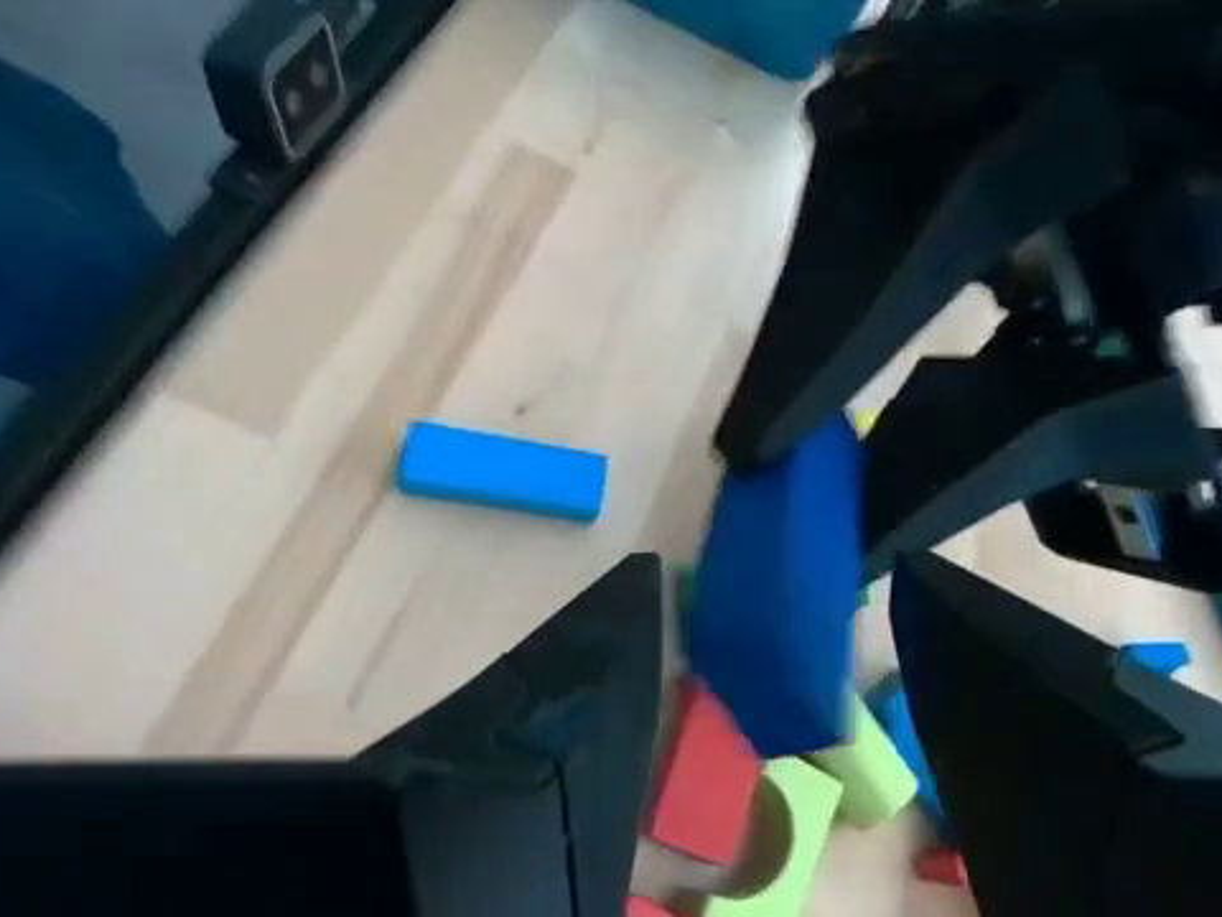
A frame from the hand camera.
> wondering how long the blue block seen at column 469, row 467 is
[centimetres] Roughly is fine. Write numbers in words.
eight centimetres
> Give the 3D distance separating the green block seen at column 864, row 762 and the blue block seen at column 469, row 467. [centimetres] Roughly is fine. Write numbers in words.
eighteen centimetres
